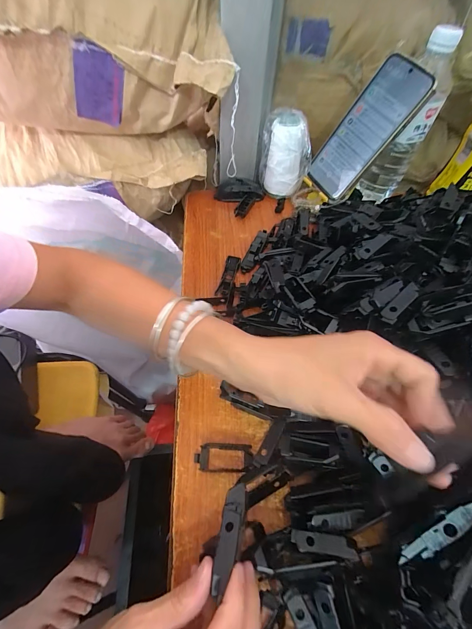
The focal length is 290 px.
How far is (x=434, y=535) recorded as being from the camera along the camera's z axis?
184mm

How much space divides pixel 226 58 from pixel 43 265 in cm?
30.9

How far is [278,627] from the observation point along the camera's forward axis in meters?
0.196

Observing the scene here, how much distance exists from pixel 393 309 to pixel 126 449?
429 millimetres

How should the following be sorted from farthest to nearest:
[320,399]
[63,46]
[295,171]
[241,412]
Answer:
[295,171]
[63,46]
[241,412]
[320,399]

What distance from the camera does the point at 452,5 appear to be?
1.397ft

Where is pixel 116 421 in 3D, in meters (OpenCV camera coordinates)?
(-0.195, 0.174, 0.474)

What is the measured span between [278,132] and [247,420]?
0.393 metres

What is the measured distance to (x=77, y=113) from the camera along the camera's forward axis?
0.401 meters

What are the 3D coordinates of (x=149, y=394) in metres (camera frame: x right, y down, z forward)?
(-0.226, 0.208, 0.760)

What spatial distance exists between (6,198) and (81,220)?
98 mm

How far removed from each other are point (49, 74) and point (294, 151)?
322 mm

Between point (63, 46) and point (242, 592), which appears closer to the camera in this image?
point (242, 592)

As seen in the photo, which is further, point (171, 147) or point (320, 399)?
point (171, 147)

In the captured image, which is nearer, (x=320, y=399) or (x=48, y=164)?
(x=320, y=399)

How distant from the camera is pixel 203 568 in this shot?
0.601ft

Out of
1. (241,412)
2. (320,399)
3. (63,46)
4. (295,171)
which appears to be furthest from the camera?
(295,171)

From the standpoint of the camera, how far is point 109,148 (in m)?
0.472

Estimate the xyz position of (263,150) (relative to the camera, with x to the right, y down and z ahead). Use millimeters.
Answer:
(43, -256, 453)

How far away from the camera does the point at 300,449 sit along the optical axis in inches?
9.74

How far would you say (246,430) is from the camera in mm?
278

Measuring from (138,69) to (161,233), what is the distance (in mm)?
195

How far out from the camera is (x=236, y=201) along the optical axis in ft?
1.542
